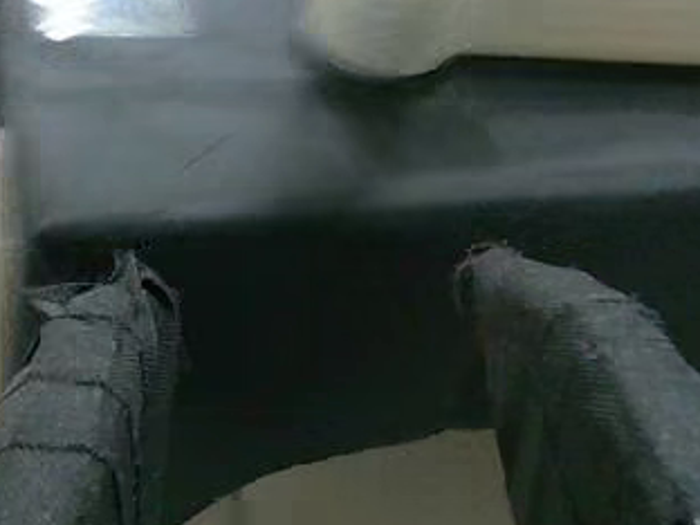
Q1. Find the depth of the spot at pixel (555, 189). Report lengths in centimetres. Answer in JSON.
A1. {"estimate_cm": 26}

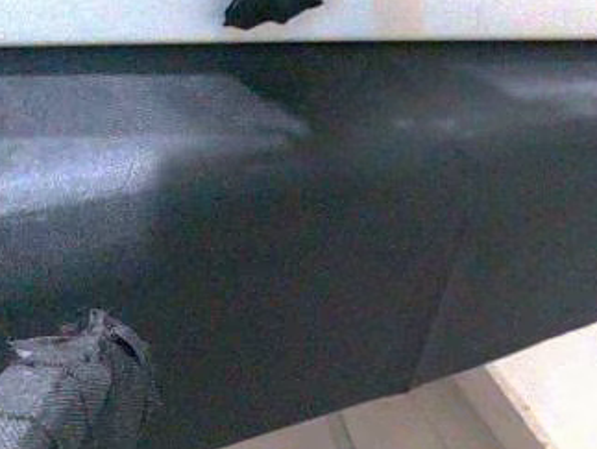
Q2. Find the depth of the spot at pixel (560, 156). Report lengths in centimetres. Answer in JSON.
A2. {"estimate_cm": 26}

